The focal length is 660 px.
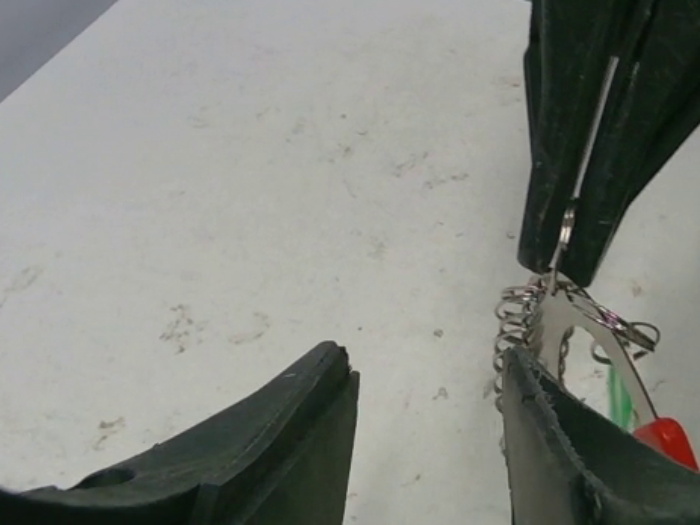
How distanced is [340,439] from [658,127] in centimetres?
9.5

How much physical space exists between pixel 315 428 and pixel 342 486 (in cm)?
3.1

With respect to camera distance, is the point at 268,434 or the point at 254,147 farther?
the point at 254,147

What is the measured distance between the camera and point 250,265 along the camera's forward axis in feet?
1.41

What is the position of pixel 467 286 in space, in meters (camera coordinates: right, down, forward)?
(0.068, 0.014, 0.367)

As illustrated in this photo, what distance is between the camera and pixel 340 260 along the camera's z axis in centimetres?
40.9

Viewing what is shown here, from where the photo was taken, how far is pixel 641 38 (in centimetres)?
13.2

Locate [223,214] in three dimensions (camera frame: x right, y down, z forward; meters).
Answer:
(-0.085, -0.033, 0.472)

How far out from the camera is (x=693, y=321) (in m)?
0.31

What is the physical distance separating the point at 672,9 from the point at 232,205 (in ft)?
1.24

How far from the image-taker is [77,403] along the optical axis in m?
0.40

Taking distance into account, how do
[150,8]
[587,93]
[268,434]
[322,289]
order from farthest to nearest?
[150,8] → [322,289] → [587,93] → [268,434]

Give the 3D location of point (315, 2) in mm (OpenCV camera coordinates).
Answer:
(-31, -250, 648)

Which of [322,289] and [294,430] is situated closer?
[294,430]

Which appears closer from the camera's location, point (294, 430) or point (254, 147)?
point (294, 430)

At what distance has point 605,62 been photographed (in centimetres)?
13.8

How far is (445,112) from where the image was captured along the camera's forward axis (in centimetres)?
47.8

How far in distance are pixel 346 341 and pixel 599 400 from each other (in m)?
0.14

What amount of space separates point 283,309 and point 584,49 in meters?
0.28

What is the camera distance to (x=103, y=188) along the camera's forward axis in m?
0.53

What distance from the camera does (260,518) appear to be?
0.262ft

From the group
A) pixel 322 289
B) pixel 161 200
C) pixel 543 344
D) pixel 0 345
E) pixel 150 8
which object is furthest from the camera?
pixel 150 8

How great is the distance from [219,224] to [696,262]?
0.30 m
